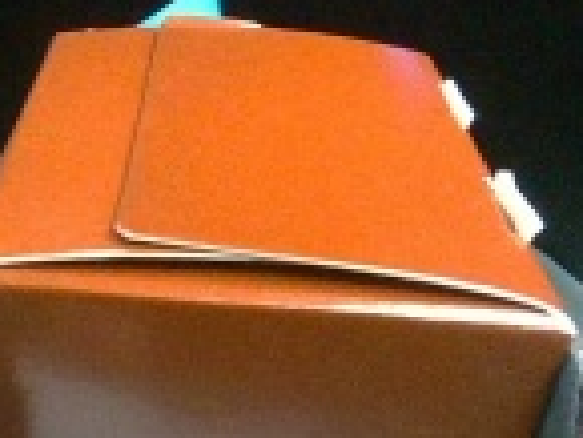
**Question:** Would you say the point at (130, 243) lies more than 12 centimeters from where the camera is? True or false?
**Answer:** false

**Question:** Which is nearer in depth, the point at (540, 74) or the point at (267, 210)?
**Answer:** the point at (267, 210)

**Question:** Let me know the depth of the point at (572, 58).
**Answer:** 111.9 centimeters

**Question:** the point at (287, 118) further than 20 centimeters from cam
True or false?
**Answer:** false

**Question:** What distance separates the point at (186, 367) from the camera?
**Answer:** 7.8 centimeters

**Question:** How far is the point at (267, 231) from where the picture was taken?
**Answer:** 8.2 centimeters

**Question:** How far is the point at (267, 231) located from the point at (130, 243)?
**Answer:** 1.3 centimeters

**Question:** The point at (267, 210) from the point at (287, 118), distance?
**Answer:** 2.6 centimeters

